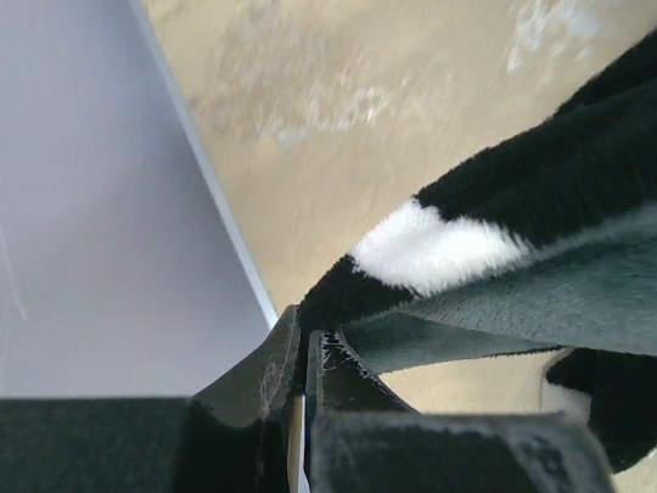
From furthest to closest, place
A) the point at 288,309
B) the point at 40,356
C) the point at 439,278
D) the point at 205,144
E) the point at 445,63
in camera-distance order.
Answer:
1. the point at 205,144
2. the point at 445,63
3. the point at 40,356
4. the point at 288,309
5. the point at 439,278

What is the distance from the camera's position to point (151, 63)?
0.336 m

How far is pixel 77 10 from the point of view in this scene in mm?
316

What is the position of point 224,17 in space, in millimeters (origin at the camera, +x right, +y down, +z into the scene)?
(-67, -147, 301)

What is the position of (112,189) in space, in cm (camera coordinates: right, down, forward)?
(-12.5, -3.3, 27.4)

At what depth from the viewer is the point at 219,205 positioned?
32.8cm

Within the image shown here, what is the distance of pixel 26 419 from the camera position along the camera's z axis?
1.29 inches

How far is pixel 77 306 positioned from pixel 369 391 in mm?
190

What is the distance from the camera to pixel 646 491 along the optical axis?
23.2 centimetres

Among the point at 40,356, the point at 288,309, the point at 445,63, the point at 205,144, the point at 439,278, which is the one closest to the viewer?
the point at 439,278

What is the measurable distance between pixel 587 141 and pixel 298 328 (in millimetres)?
79

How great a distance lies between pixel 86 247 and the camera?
0.243 m

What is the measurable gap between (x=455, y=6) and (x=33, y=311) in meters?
0.253

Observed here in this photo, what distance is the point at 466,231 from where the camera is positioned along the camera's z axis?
10.1 cm

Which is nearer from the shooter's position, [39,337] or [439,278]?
[439,278]

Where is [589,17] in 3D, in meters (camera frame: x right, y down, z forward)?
(0.126, -0.110, 0.221)

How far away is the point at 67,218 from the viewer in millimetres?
241

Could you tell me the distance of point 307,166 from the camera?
0.942ft

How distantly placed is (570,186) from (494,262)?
0.070 ft

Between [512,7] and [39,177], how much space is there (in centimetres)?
25.4

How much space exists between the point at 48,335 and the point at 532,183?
204 millimetres

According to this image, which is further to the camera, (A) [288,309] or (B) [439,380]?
(B) [439,380]

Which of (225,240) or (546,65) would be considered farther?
(225,240)
